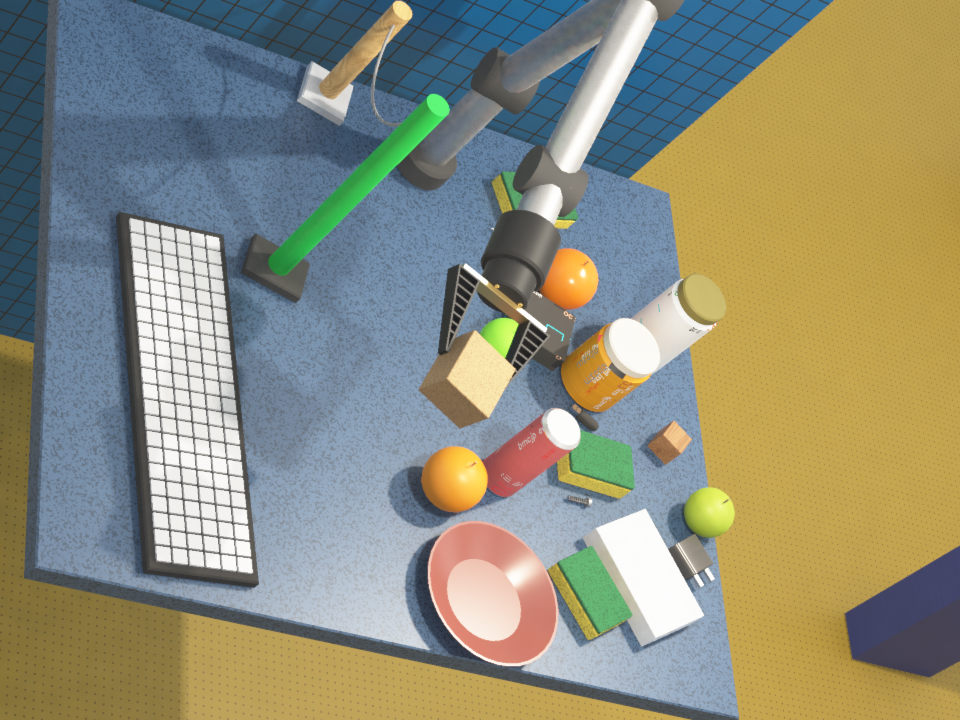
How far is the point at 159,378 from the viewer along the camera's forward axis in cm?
245.7

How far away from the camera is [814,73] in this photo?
16.581ft

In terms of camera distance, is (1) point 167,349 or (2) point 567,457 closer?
(1) point 167,349

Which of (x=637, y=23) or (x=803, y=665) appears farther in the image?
(x=803, y=665)

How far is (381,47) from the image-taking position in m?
2.742

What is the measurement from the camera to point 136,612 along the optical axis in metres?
3.381

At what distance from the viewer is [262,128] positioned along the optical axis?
274.9cm

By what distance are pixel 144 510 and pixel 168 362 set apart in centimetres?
18.6

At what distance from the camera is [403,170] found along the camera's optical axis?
2.839 meters

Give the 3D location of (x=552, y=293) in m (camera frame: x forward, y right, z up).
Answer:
(2.848, 0.090, 0.082)

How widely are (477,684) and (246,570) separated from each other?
1338 mm

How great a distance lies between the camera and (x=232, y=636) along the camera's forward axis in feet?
11.345

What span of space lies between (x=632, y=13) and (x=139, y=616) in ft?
4.469

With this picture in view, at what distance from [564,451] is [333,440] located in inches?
10.25

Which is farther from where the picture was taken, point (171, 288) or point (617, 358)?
point (617, 358)

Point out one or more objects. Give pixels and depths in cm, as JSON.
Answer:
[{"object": "plate", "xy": [493, 593], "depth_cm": 259.8}, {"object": "cube", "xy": [669, 442], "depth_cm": 284.4}]

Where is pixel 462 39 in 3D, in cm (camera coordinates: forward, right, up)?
(296.2, -2.3, 41.3)

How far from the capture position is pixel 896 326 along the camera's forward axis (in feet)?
15.682
